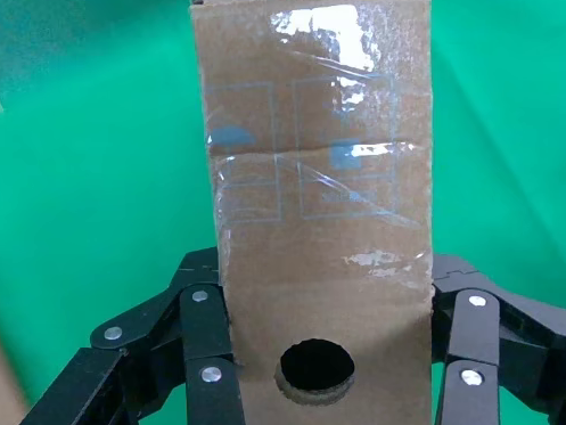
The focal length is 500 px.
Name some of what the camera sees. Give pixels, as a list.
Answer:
- box [319,209]

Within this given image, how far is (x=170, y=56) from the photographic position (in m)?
0.537

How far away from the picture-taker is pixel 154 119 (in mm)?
527

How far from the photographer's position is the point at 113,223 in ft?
1.669

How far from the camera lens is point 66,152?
507 millimetres

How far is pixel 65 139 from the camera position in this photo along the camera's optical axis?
0.508 m

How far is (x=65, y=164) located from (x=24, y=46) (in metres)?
0.130

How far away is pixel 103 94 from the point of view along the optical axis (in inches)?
20.46

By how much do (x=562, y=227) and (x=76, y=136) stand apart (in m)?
0.557

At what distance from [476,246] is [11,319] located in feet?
1.638

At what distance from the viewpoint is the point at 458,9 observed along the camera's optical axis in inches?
23.63

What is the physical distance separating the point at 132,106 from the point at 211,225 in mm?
150

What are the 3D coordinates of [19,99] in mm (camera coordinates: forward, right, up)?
(504, -269, 115)

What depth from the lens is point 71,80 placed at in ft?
1.689

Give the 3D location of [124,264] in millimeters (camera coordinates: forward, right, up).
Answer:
(507, -163, -54)
